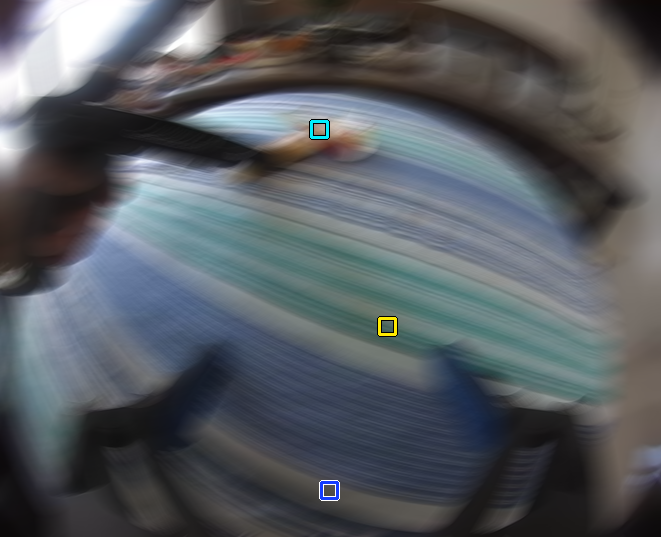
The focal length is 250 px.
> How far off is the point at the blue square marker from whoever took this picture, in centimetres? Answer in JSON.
{"result_cm": 8}
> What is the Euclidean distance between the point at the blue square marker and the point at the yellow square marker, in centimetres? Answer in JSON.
{"result_cm": 8}
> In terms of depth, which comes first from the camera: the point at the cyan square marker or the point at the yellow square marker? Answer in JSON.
{"result": "point at the yellow square marker"}
